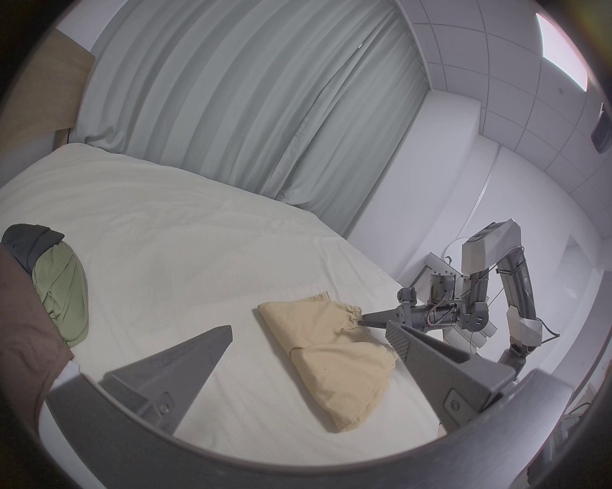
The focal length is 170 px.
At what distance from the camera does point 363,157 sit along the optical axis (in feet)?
5.294

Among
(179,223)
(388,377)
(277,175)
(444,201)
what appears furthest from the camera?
(444,201)

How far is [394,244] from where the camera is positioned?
6.395 feet

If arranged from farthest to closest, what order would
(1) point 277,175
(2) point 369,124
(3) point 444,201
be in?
(3) point 444,201, (2) point 369,124, (1) point 277,175

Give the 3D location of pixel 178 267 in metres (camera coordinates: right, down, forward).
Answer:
(-0.240, 0.043, 0.265)

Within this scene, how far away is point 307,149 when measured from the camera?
1.262 m

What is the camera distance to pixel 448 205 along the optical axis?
180.2cm

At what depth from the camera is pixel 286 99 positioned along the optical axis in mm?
899

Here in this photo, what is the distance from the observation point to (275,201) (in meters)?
1.293

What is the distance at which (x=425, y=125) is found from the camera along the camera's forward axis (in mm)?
1595

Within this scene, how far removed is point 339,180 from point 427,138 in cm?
141.7

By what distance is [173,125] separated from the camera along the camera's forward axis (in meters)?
0.623

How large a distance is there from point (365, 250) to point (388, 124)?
1.578 m

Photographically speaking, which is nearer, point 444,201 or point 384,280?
point 384,280

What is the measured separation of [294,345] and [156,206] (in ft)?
1.679

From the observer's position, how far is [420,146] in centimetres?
166.3

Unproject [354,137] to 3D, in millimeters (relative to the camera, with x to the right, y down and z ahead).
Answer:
(471, -1027, 1378)

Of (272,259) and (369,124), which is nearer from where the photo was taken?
(272,259)

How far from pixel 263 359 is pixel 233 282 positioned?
0.538ft

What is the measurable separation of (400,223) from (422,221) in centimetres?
28.3

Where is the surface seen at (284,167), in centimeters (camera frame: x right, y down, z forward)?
(-16.0, -60.0, 120.3)

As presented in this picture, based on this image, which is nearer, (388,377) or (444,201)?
(388,377)

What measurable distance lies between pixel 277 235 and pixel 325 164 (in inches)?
40.78
